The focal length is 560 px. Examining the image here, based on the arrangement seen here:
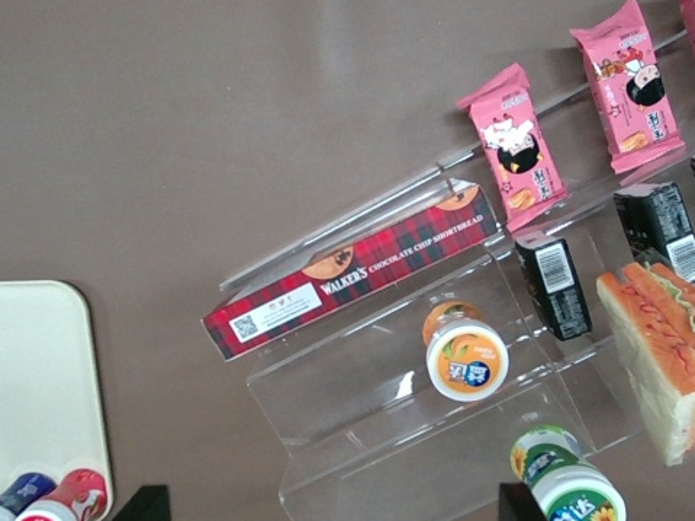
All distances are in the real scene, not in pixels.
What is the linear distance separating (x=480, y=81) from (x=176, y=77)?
27.9 centimetres

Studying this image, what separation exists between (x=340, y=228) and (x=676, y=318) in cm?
30.2

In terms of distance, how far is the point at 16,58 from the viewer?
54.3cm

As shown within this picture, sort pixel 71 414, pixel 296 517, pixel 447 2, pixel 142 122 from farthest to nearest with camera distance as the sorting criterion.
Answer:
1. pixel 71 414
2. pixel 142 122
3. pixel 447 2
4. pixel 296 517

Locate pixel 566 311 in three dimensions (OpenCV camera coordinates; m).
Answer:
(0.156, 0.036, 0.390)

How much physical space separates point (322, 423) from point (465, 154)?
0.979ft

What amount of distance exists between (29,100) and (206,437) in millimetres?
369

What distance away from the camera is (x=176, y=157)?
0.543 metres

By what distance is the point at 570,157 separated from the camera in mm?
512

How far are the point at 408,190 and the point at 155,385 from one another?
32.3 cm

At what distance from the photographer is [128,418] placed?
1.914ft

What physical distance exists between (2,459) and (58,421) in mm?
81

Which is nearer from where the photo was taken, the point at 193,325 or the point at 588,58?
the point at 588,58

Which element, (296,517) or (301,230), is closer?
(296,517)

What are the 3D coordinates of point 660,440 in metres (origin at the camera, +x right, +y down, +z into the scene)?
(0.207, 0.119, 0.350)

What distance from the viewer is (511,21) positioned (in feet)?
1.649

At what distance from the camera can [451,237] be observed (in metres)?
0.420

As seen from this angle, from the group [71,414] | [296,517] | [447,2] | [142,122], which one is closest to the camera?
[296,517]

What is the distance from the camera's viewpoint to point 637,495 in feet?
1.808

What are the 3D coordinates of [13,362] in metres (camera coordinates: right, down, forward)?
(-0.343, 0.105, 0.583)

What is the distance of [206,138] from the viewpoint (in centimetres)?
53.9

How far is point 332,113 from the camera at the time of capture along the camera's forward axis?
52.6 centimetres
